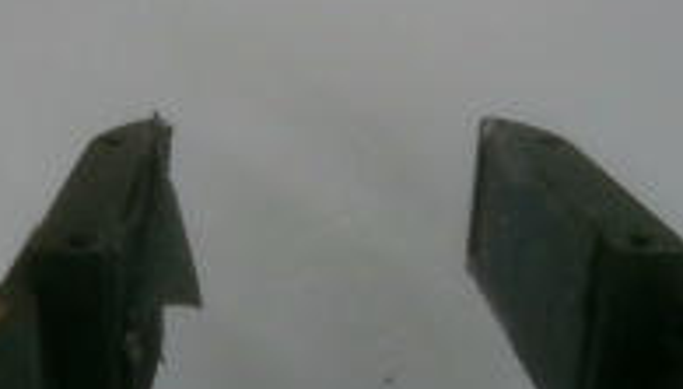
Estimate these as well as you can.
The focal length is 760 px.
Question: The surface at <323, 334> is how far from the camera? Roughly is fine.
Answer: 16 cm.

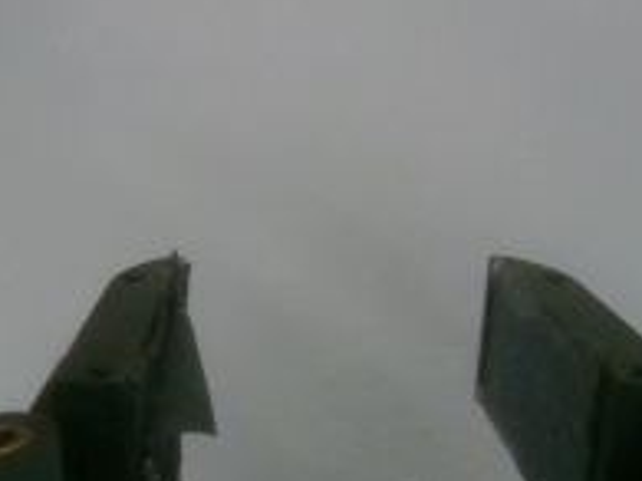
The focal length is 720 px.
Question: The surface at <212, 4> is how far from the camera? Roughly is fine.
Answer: 23 cm.

